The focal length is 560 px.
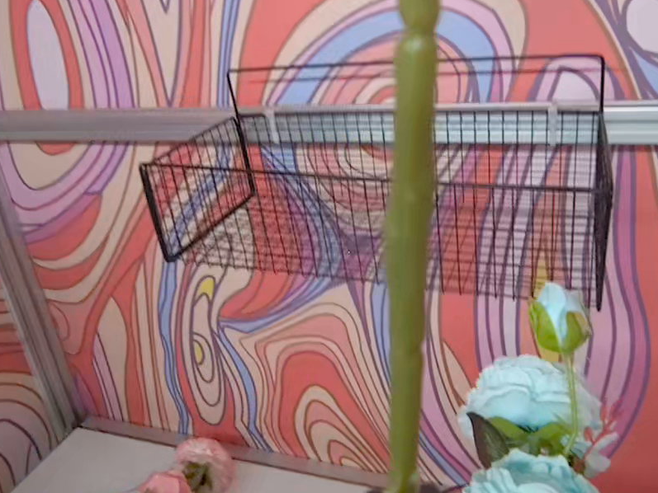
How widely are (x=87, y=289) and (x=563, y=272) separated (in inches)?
26.48

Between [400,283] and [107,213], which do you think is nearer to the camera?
[400,283]

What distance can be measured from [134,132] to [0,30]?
23.9 cm

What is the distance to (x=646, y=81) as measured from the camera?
1.499ft

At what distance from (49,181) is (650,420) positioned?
808mm

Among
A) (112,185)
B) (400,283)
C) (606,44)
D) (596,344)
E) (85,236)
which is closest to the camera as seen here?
(400,283)

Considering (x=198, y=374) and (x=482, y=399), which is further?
(x=198, y=374)

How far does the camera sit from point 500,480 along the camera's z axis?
233 millimetres

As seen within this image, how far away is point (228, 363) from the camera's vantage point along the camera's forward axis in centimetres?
81.7

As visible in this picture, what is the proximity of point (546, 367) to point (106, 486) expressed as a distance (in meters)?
0.726

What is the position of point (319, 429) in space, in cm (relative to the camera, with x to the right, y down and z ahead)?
(-0.8, 23.4, 79.4)

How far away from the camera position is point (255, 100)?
2.066 ft

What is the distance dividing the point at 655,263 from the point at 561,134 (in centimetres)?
17.0

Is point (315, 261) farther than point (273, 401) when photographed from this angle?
No

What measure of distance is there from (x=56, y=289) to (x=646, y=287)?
0.811 meters

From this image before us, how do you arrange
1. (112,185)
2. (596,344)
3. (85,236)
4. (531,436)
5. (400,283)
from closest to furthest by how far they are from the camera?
(400,283) < (531,436) < (596,344) < (112,185) < (85,236)

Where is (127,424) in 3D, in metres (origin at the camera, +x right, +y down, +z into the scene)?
(-0.312, 0.261, 0.952)

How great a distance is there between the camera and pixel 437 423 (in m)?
0.708

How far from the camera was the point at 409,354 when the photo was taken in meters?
0.076

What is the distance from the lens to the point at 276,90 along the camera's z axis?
2.015 ft

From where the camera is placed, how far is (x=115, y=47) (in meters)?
0.674

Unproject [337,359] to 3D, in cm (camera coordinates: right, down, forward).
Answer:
(1.4, 13.4, 73.5)

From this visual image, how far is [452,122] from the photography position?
0.504m
